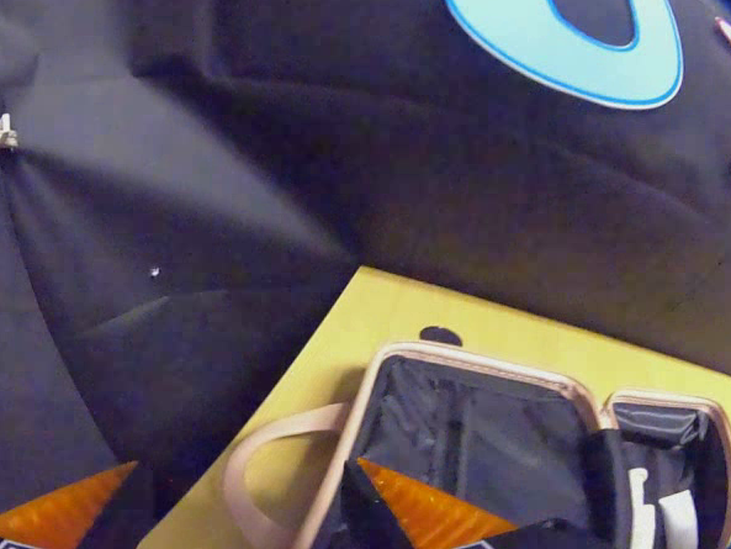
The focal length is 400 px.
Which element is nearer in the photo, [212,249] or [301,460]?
[301,460]

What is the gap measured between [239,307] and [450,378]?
34.4cm

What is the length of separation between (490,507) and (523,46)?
0.433m

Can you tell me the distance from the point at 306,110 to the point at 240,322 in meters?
0.353

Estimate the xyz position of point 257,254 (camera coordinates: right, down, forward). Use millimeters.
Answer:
(-148, -32, 537)

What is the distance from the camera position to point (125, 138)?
0.370 m

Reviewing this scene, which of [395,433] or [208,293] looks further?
[208,293]

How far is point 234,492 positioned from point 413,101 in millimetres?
426

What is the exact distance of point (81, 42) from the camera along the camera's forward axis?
29.3cm

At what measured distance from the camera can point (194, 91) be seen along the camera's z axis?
15.35 inches

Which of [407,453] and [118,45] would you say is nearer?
[407,453]

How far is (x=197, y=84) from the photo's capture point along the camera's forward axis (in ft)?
1.262

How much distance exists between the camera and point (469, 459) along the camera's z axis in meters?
0.269

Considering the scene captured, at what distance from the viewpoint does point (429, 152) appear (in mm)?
422

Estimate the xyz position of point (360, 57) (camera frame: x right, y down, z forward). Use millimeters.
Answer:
(11, -249, 354)

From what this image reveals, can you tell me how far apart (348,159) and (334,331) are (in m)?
0.230

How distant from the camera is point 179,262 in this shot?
18.91 inches

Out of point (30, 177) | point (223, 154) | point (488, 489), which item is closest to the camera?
point (488, 489)

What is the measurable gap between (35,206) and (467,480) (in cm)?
50.4

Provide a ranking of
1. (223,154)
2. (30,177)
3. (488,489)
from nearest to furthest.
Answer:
1. (488,489)
2. (30,177)
3. (223,154)

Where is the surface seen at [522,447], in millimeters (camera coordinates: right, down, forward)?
(140, 155, 286)

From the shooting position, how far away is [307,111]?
40.9 centimetres

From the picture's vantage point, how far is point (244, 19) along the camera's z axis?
0.335 meters
